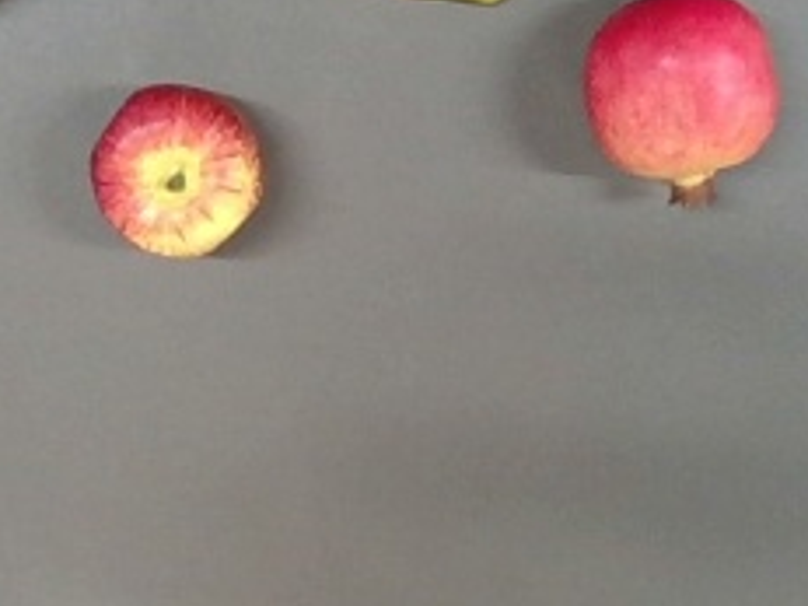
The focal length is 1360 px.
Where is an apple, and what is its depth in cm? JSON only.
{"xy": [176, 169], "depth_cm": 54.9}
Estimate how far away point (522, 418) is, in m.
0.626
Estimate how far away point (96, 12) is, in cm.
60.1
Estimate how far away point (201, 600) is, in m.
0.655
